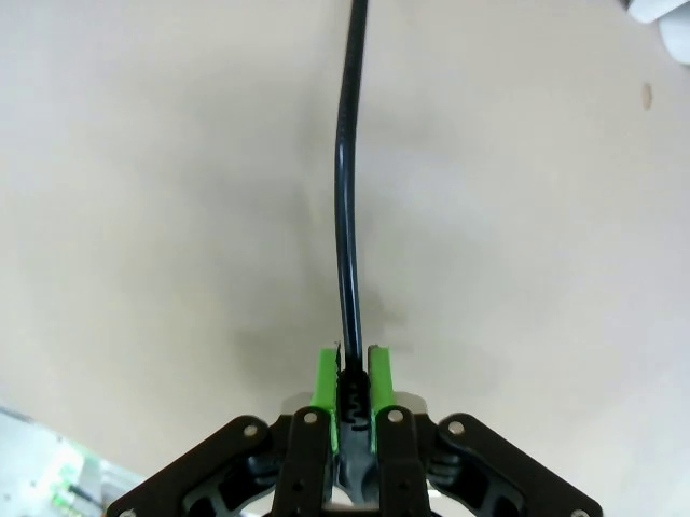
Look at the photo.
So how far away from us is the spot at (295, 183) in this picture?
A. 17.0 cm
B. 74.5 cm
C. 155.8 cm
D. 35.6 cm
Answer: A.
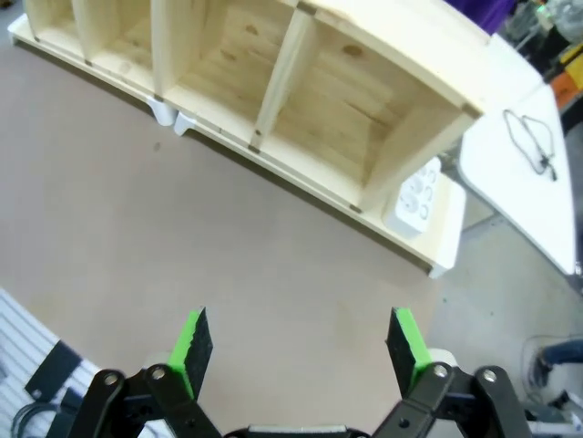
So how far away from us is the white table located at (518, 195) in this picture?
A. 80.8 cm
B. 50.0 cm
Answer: A.
